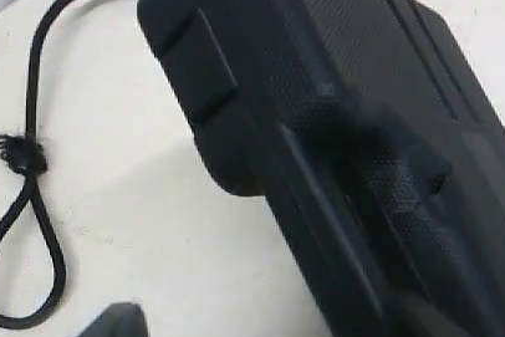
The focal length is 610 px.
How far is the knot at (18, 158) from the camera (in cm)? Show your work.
Actual size ~ 2.5 cm
Endpoints: (18, 136), (18, 173)
Size in pixels = 173 - 136 = 37 px
Depth = focal length * actual size / size in pixels = 610 * 2.5 / 37 = 41.2 cm
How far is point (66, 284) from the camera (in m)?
0.387
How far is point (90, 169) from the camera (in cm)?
39.7
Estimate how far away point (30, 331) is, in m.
0.385
